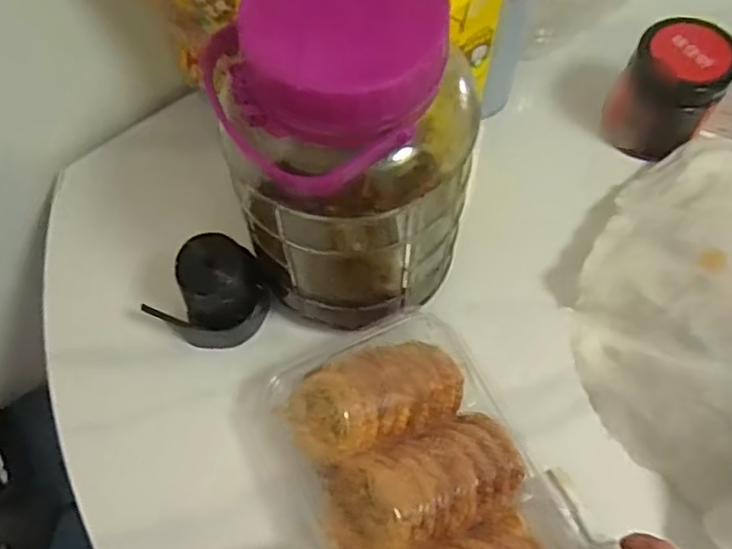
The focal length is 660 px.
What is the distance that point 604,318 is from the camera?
1.829 feet

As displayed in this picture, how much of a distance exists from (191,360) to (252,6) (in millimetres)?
305

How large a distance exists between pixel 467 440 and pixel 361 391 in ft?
0.269

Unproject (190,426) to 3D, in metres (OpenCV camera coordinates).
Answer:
(-0.148, 0.128, 0.536)

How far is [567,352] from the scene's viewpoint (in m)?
0.552

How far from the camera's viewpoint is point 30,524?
2.532 feet

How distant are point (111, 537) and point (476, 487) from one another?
0.284 metres

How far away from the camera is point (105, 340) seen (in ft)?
1.847

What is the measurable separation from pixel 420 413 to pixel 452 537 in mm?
89

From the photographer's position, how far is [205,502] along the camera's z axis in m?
0.502

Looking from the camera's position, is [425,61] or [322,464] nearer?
[425,61]

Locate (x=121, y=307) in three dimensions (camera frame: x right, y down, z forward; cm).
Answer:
(-21.8, 3.0, 57.5)

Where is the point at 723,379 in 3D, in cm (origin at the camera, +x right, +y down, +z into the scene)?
(25.7, 7.8, 48.4)

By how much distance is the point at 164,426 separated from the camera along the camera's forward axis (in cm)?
53.8

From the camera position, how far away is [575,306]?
559mm

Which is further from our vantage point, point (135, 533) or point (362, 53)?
point (135, 533)

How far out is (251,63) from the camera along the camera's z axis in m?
0.373

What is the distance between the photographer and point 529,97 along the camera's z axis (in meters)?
0.725

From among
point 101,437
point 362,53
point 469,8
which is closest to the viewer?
point 362,53

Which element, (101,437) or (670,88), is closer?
(101,437)

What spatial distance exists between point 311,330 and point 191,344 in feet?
0.352

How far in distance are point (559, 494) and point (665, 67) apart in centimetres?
36.8

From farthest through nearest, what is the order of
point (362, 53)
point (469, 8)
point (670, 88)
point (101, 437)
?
1. point (670, 88)
2. point (101, 437)
3. point (469, 8)
4. point (362, 53)
